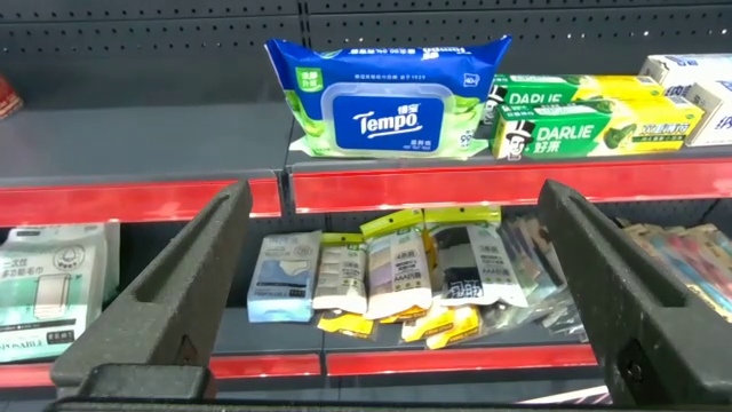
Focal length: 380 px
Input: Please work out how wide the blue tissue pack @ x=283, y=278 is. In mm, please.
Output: 118 mm
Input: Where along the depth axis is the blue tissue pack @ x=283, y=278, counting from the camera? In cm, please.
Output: 72 cm
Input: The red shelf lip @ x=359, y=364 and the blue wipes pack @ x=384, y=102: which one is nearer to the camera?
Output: the blue wipes pack
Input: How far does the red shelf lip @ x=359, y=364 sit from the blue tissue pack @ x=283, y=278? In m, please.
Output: 0.21 m
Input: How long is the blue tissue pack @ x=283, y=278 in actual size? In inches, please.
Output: 7 in
